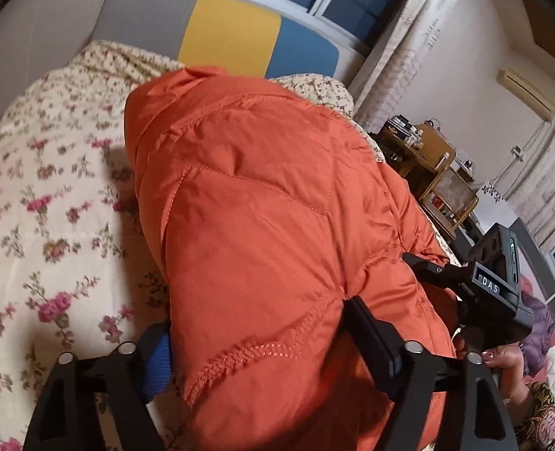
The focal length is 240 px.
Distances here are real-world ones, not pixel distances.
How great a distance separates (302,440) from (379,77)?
1616 mm

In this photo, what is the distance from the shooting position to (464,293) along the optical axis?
167 millimetres

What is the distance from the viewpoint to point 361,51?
1.210 m

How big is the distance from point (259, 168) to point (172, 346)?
9.0cm

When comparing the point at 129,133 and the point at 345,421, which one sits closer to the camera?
the point at 345,421

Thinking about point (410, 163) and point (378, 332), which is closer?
point (378, 332)

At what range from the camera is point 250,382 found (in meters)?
0.069

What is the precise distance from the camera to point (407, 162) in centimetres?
144.7

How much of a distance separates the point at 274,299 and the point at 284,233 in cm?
2.9

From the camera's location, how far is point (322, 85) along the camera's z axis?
0.994 metres

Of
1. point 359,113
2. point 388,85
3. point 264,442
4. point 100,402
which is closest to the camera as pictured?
point 264,442

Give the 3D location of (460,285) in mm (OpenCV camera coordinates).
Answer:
(165, 51, 160)

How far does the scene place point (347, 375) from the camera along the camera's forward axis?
0.083 meters

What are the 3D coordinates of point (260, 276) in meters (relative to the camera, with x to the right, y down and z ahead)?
(-0.007, 0.020, 0.091)

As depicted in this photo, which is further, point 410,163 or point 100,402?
point 410,163

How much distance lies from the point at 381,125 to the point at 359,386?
5.665 ft

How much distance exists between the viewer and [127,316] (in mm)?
127

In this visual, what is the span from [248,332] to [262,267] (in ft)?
0.087

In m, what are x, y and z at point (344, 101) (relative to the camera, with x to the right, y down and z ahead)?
(0.336, -0.622, 1.027)

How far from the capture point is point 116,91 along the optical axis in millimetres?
591

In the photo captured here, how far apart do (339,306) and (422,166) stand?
6.284 ft

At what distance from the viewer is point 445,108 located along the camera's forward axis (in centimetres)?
165.8

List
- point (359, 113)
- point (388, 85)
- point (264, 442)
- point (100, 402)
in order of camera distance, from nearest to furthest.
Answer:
point (264, 442) → point (100, 402) → point (388, 85) → point (359, 113)
